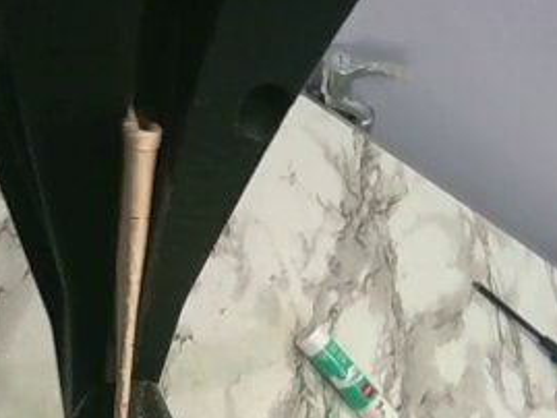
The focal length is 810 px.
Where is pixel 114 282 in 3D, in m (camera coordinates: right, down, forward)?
(-0.029, 0.013, 0.139)

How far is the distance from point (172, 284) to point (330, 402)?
1.319ft

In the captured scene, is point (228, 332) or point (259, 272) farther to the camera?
point (259, 272)

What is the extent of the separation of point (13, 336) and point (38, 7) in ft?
1.055

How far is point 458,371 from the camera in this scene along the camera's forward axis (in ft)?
2.053

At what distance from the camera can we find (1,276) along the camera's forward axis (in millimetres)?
409

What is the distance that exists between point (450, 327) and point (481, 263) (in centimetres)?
9.1

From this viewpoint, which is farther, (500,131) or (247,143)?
(500,131)

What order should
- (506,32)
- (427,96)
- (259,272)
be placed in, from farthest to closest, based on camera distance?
(427,96) > (506,32) > (259,272)

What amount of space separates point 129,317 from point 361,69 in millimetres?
574

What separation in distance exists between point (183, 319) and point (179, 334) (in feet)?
0.033

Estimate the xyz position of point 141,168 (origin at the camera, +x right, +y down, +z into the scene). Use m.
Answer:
(-0.021, -0.006, 0.126)

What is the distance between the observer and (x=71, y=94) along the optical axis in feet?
0.389

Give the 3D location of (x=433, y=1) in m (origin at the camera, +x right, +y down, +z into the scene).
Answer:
(0.112, -0.152, 0.642)

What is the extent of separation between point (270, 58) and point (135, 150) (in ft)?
0.080

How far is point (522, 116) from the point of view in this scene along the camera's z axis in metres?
0.722

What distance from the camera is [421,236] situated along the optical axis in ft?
2.210

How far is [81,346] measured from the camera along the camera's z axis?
0.144 metres

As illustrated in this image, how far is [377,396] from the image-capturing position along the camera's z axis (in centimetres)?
52.8

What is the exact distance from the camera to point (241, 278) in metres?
0.522

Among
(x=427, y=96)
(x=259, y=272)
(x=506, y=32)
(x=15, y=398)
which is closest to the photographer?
(x=15, y=398)

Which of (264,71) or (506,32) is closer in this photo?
(264,71)

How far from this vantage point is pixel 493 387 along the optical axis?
64.6 centimetres
